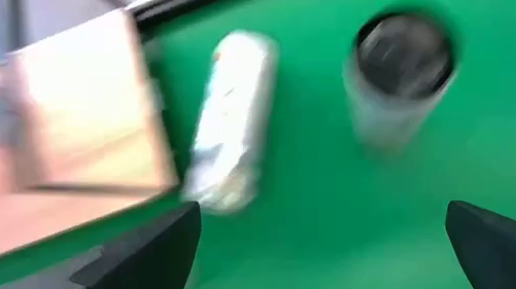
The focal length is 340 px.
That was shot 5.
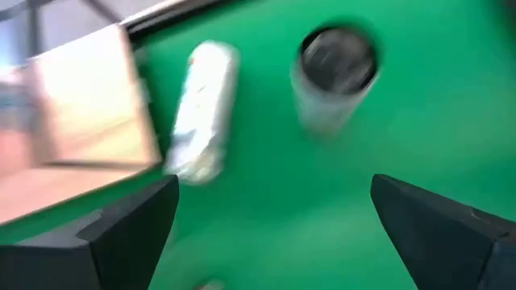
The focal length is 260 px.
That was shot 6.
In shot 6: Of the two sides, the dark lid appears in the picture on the right.
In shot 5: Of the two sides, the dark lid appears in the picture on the right.
